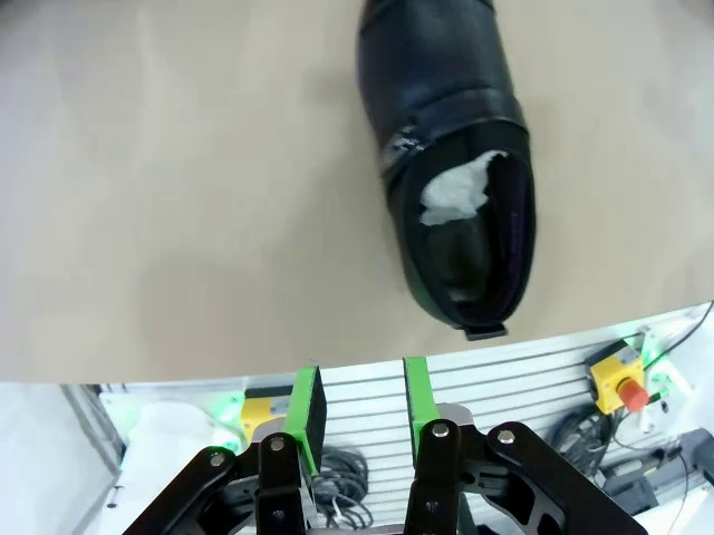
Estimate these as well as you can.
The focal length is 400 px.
### Guess how far the surface at (49, 283) is from the lens.
29.6 cm

### I want to know how far the surface at (599, 377) is from the surface at (187, 320).
51.5 cm

### Need the farther of the surface at (50, 283) and the surface at (599, 377) from the camera.
the surface at (599, 377)

### Could you tell me how far apart the surface at (49, 283) and the surface at (588, 372) really are?
67.8 cm

### How far from the camera would you say the surface at (588, 372) is?
52.1 cm

### What's the depth of the surface at (382, 247) in this frame?
29.9 cm

### What is the Euclidean distance between the surface at (50, 283) and the surface at (291, 144)?
25.8 cm

